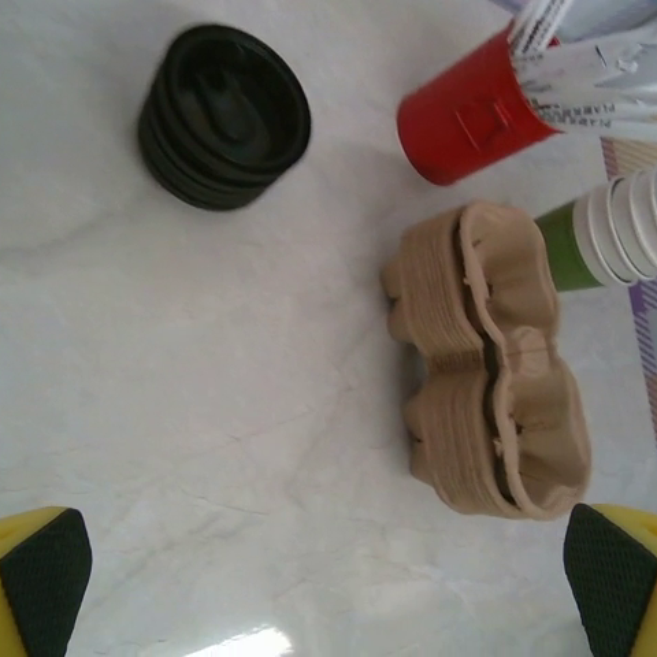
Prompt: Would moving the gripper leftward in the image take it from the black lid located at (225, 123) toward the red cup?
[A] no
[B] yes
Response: A

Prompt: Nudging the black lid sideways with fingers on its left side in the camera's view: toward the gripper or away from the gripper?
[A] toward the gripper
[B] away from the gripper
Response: A

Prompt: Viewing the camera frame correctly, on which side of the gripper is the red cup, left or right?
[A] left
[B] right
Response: B

